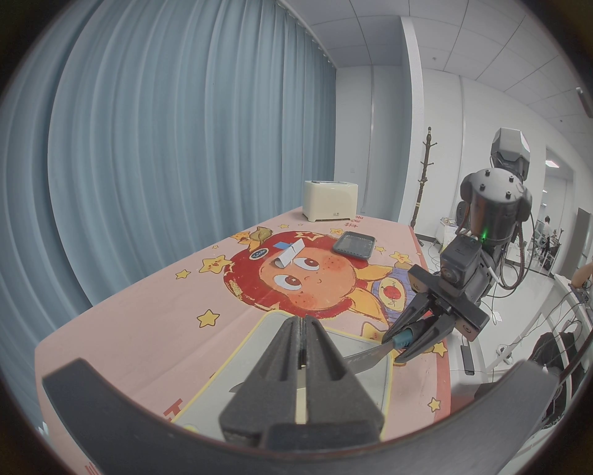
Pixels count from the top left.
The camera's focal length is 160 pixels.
### When you look at this picture and think about how far things are from the camera, which would you say is nearer, the dark tray-like plate at (354,244) or the cream toaster at (331,200)?
the dark tray-like plate

### When you look at this picture and think about how far things are from the camera, which would you say is nearer, point (250,135) or point (346,101)?
point (250,135)

### When you look at this picture and think about how far things are from the camera, which would you say is nearer, point (435,191) or point (375,340)?
point (375,340)

